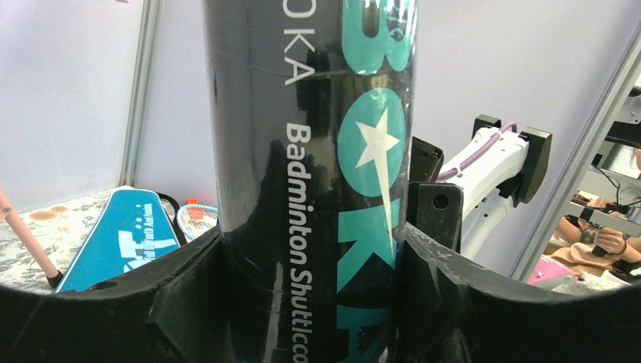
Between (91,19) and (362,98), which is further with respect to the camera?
(91,19)

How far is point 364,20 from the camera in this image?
73 mm

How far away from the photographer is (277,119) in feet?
0.258

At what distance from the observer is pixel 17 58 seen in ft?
1.868

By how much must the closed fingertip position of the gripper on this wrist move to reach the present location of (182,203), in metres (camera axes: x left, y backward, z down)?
(0.384, -0.748, 0.031)

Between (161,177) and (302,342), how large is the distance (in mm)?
915

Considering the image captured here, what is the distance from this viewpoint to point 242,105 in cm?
8.1

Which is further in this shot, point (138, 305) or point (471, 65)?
point (471, 65)

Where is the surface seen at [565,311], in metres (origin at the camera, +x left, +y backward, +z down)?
(-0.034, -0.045, 0.018)

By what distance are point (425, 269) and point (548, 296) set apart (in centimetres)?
3.5

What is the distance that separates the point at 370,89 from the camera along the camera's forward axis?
79 millimetres

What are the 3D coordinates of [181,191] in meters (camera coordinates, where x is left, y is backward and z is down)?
(0.389, -0.892, 0.018)

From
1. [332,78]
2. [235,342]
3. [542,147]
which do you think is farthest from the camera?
[542,147]

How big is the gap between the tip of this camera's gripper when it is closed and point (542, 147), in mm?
385

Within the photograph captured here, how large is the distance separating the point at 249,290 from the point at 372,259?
38 mm

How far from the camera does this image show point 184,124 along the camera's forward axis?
0.852 m

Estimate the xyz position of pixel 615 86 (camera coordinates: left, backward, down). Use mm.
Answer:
(-586, -642, -196)

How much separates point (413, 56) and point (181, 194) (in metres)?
0.909

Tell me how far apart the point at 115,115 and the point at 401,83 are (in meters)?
0.915

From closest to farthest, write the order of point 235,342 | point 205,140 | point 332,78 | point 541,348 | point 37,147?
1. point 541,348
2. point 332,78
3. point 235,342
4. point 37,147
5. point 205,140

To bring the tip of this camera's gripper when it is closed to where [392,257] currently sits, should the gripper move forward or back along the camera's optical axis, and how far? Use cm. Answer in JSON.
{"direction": "back", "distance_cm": 5.1}

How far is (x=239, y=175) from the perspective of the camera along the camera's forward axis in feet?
0.286

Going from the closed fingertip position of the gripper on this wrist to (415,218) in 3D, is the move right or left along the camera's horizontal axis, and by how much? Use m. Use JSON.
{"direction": "right", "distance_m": 0.049}

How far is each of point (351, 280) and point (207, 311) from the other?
49 mm

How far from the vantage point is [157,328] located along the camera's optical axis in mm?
73

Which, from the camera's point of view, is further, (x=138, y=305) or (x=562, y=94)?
(x=562, y=94)

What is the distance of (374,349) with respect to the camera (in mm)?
102
